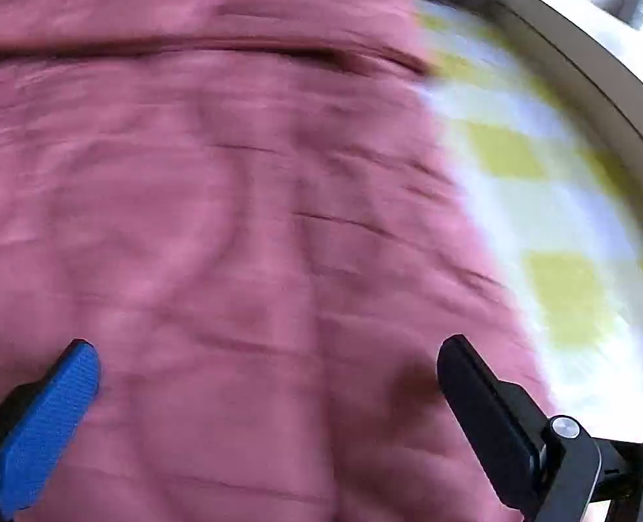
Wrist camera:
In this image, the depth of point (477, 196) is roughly 9 in.
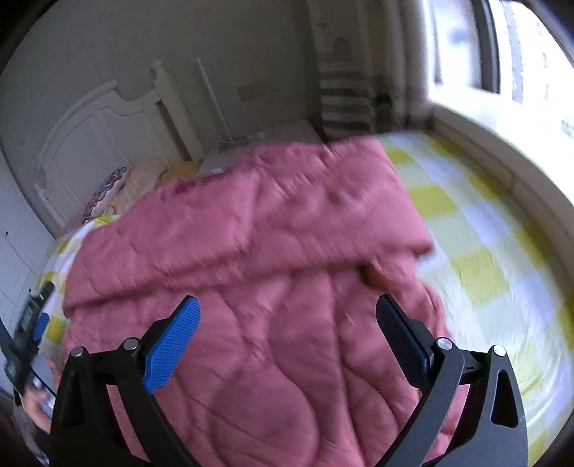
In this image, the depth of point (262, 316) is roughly 7 in.
